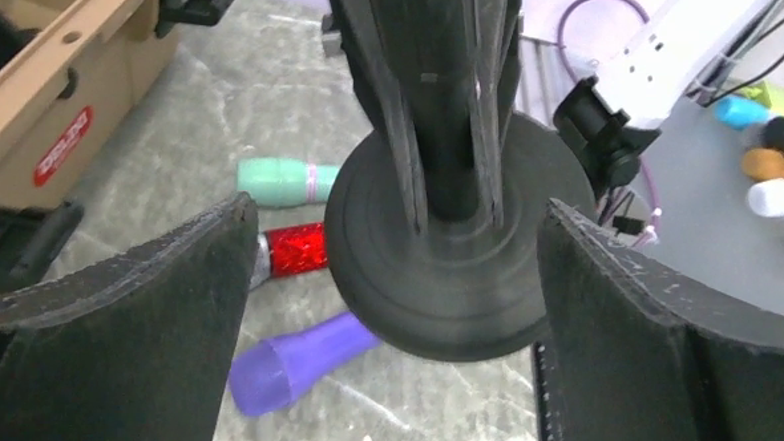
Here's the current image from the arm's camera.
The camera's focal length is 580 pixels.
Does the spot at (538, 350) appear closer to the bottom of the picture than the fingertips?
Yes.

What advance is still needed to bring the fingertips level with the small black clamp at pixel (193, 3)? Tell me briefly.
0.313m along the approach axis.

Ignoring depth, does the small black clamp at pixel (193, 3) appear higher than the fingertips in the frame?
Yes.

